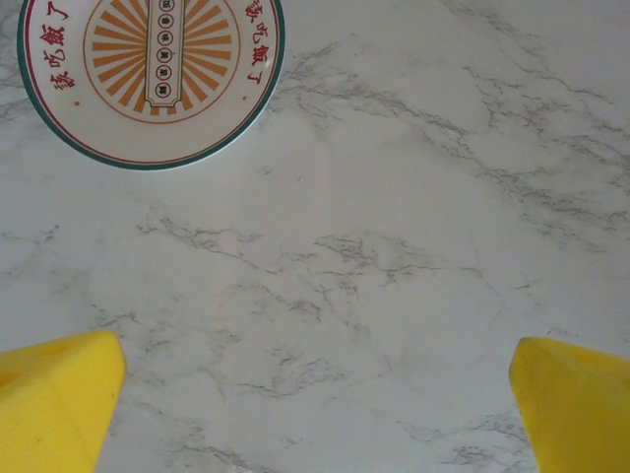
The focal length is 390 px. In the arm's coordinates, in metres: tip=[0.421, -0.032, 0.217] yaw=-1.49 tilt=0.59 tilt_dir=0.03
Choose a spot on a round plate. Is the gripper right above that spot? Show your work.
Round plate: at (148, 84)
Where the gripper would land: (310, 293)
Gap right in the image ~ -0.132 m
Gap up in the image ~ 0.164 m
Image right, in the arm's axes = (cos(yaw), sin(yaw)) = (cos(-1.49), sin(-1.49)) = (0.081, -0.997)
Image up, in the arm's axes = (-sin(yaw), cos(yaw)) = (0.997, 0.081)
Move = gap right * image right + gap up * image up = -0.132 * (0.081, -0.997) + 0.164 * (0.997, 0.081) = (0.153, 0.145) m
Goal = tip + move = (0.421, -0.032) + (0.153, 0.145) = (0.574, 0.113) m
Length of the move = sqrt(0.153**2 + 0.145**2) = 0.211 m
Lined up (within 0.02 m)? 0.211 >= 0.02, so no
